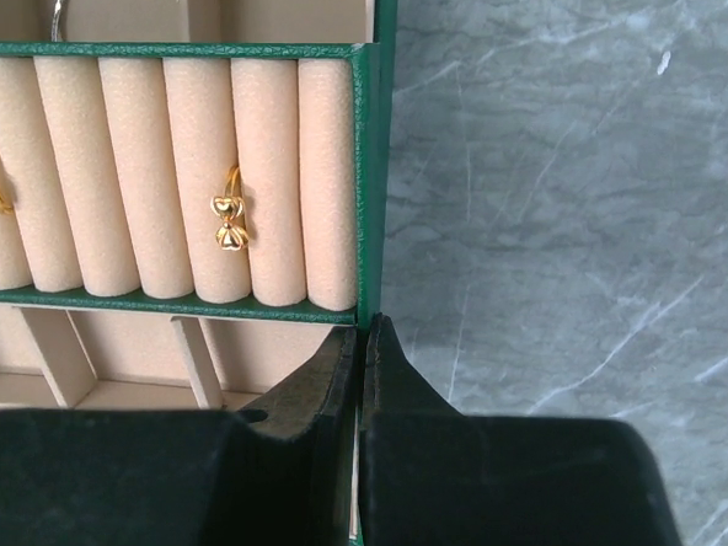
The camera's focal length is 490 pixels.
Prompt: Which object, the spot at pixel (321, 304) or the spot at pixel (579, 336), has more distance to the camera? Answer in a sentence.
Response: In this photo, of the spot at pixel (321, 304) and the spot at pixel (579, 336), the more distant one is the spot at pixel (579, 336).

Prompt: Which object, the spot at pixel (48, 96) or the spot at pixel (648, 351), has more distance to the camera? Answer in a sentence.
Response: In this photo, of the spot at pixel (48, 96) and the spot at pixel (648, 351), the more distant one is the spot at pixel (648, 351).

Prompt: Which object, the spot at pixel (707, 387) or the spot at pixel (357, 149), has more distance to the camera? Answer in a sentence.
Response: In this photo, of the spot at pixel (707, 387) and the spot at pixel (357, 149), the more distant one is the spot at pixel (707, 387).

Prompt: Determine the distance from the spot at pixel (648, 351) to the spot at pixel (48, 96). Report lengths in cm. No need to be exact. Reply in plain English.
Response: Straight-line distance, the spot at pixel (648, 351) to the spot at pixel (48, 96): 26 cm.

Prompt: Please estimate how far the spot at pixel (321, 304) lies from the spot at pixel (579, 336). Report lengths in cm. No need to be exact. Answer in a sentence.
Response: The distance of the spot at pixel (321, 304) from the spot at pixel (579, 336) is about 16 cm.

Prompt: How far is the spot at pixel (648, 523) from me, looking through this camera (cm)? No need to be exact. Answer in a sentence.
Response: The camera sees the spot at pixel (648, 523) at a depth of 3 cm.

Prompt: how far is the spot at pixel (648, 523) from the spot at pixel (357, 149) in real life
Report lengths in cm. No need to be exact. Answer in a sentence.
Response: The 3D distance between the spot at pixel (357, 149) and the spot at pixel (648, 523) comes to 10 cm.

